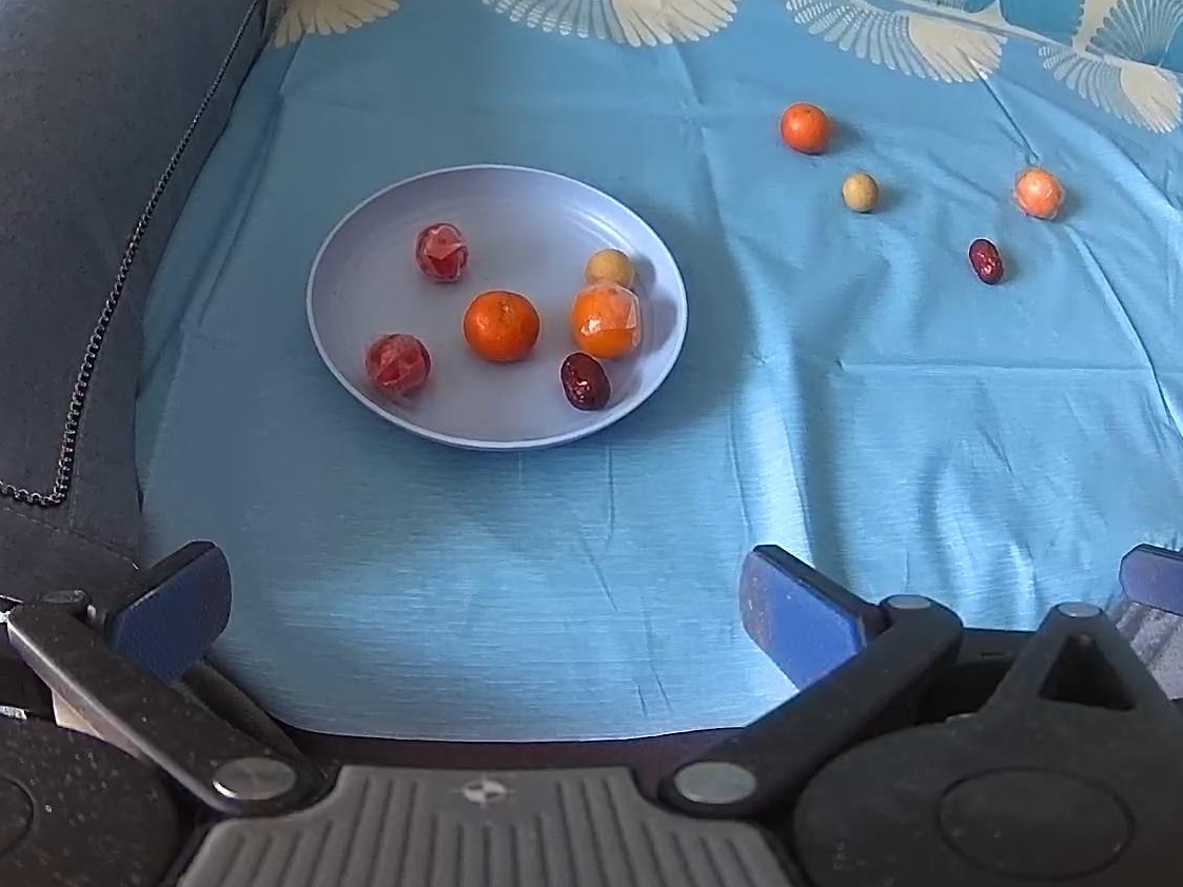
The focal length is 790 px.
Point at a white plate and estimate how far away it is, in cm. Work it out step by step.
Position in the image: (533, 230)
Edges: (307, 307), (686, 307)
Apparent size = 686 - 307 = 379 px
Actual size ≈ 19.8 cm
Distance = focal length * actual size / apparent size = 790 * 19.8 / 379 = 41.3 cm
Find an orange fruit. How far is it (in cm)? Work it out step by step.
Position in the image: (498, 326)
Edges: (462, 322), (540, 330)
Apparent size = sqrt((540 - 462)^2 + (330 - 322)^2) = 78 px
Actual size ≈ 3.9 cm
Distance = focal length * actual size / apparent size = 790 * 3.9 / 78 = 39.5 cm
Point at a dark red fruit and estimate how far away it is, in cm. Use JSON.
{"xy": [984, 254], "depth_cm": 45.3}
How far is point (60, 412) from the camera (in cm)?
31.3
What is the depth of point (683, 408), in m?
0.396
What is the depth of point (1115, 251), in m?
0.480
